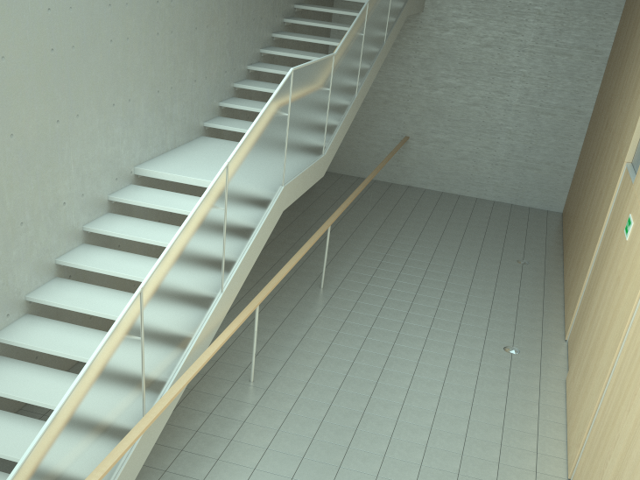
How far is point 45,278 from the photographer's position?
6.50 meters

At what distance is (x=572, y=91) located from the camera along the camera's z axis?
13930 mm

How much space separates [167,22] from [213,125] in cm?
149

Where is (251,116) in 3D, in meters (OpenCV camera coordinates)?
(-0.96, -1.62, 11.21)

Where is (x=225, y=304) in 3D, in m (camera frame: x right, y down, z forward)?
(-0.80, 0.53, 6.37)

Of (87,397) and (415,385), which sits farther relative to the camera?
(415,385)

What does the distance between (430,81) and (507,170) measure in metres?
2.07

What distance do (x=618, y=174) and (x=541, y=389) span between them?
2.44 metres

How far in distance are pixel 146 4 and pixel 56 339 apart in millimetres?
3451

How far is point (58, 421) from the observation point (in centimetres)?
393

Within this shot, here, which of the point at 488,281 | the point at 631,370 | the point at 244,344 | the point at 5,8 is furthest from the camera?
the point at 488,281

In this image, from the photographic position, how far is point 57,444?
394cm

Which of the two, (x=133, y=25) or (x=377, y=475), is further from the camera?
(x=133, y=25)

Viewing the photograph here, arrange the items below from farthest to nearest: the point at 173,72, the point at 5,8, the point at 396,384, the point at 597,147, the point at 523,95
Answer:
the point at 523,95 → the point at 597,147 → the point at 173,72 → the point at 396,384 → the point at 5,8

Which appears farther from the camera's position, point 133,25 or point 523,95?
point 523,95

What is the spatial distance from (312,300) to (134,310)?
471 cm

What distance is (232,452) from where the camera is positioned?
6.01 m

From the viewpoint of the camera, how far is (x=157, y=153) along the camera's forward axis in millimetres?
8376

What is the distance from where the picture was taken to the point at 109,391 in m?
4.50

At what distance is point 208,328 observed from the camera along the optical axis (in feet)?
19.8

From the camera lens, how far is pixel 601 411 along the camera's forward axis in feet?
19.1

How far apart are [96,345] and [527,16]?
1041 cm

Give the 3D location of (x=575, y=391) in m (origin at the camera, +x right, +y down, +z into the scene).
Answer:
(2.47, 1.42, 7.14)
